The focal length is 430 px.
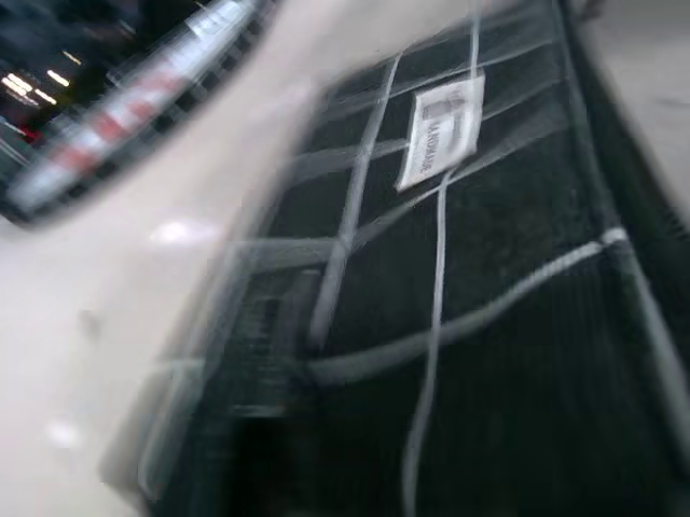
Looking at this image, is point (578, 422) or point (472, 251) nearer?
point (578, 422)

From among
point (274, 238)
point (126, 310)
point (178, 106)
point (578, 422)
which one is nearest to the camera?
point (578, 422)

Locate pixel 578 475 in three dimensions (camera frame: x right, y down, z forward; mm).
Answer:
(39, 36, 70)

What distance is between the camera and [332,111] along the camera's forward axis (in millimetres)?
201

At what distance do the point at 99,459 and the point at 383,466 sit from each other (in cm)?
10.5

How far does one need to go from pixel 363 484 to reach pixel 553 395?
41 millimetres

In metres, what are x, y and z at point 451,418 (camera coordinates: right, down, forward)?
(0.021, 0.032, 0.085)

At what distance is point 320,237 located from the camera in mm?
141

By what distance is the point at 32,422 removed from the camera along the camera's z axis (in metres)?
0.17

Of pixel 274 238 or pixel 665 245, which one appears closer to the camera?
pixel 665 245

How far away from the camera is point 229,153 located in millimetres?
252

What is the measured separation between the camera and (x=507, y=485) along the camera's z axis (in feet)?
0.24

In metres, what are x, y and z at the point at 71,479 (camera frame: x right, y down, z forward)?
(-0.090, 0.073, 0.138)

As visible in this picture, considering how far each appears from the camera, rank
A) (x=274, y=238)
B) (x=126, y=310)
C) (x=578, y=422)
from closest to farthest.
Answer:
1. (x=578, y=422)
2. (x=274, y=238)
3. (x=126, y=310)

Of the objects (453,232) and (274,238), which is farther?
(274,238)

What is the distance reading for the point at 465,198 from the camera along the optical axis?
0.395 feet

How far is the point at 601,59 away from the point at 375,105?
85 millimetres

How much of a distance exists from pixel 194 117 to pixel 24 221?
17.3 centimetres

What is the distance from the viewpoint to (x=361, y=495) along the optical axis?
0.08 m

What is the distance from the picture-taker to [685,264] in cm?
8.4

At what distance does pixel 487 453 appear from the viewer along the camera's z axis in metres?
0.08

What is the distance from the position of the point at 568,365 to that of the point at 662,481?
0.073 ft

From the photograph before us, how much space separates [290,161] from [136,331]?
0.10 meters
